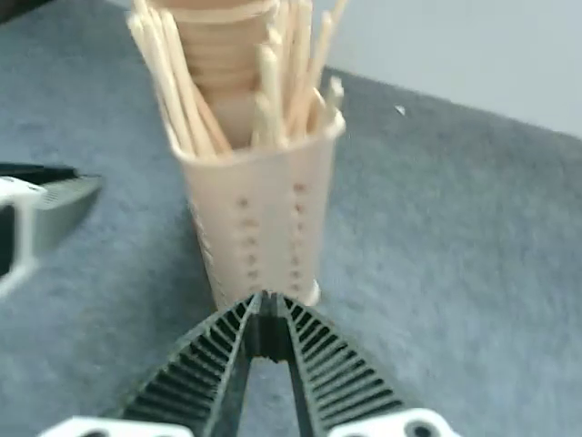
> In three-dimensional space, how far apart are the spot at pixel (x=517, y=299) and the spot at pixel (x=229, y=200) in inches?
9.0
> Tell me how far into the scene the spot at pixel (x=484, y=108) sits, measured from the camera. I need it in inches.
18.5
> Is the spot at pixel (x=49, y=107) set back farther from the camera than the spot at pixel (x=517, y=299)? Yes or no?
Yes.
> Which is farther out, the spot at pixel (x=345, y=229) or the spot at pixel (x=229, y=200)?
spot at pixel (x=345, y=229)
> Is the spot at pixel (x=360, y=232) nearer than 30 inches to the camera or not? Yes or no?
Yes.
